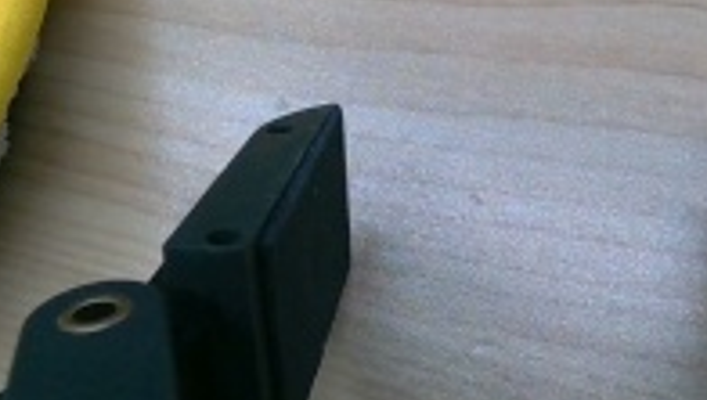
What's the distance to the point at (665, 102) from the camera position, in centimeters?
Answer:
11.5 centimeters or so.
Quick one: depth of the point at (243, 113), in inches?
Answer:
It's about 4.9 inches away.
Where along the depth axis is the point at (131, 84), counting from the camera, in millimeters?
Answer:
Its depth is about 129 millimeters.
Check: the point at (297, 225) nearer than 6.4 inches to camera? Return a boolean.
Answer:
true
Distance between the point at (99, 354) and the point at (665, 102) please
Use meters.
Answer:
Around 0.089 meters.
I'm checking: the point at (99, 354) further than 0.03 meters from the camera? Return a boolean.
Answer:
true
